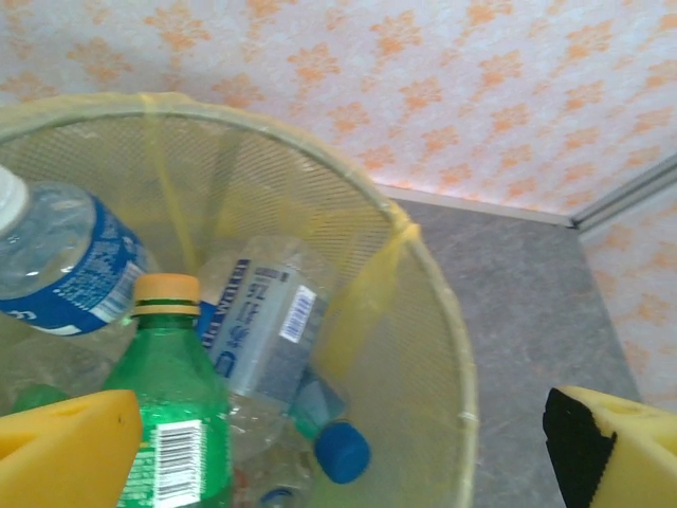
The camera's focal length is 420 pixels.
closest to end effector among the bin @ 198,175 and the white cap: the white cap
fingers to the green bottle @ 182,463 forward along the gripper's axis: 1.6 in
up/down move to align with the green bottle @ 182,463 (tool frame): 2.9 in down
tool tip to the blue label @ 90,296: 5.6 in
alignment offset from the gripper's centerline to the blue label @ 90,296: 4.3 in left, then 1.0 in down
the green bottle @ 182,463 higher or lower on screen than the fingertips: lower
